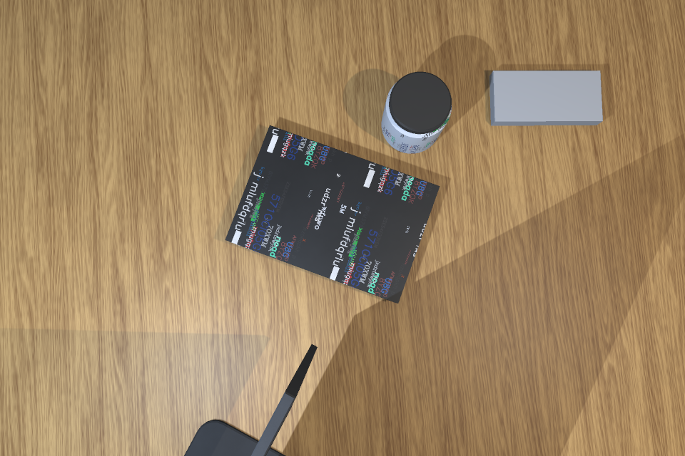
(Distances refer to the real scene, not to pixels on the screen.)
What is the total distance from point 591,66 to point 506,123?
0.511ft

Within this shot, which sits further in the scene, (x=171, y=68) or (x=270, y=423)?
(x=171, y=68)

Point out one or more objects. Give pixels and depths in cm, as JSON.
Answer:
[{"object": "book", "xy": [333, 214], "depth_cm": 79.8}, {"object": "box", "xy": [546, 97], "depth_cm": 82.3}]

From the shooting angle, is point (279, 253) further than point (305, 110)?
No

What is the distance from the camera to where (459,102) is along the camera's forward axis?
2.776 feet

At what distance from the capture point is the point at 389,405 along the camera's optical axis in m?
0.802

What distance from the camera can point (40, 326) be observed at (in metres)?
0.813

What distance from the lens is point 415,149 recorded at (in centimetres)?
80.6

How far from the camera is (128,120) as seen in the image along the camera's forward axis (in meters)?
0.843

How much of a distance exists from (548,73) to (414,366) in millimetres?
449

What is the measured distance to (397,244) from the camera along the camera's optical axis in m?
0.794

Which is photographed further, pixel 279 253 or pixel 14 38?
pixel 14 38

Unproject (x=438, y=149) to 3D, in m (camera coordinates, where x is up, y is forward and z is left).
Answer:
(0.112, 0.839, -0.136)

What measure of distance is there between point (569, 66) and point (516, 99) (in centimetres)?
10.4

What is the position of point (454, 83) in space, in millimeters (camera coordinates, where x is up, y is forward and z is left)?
(209, 849, -161)

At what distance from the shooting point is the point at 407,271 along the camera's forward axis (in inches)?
31.10

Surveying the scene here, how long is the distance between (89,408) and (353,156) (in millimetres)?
496

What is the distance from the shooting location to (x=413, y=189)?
31.55 inches
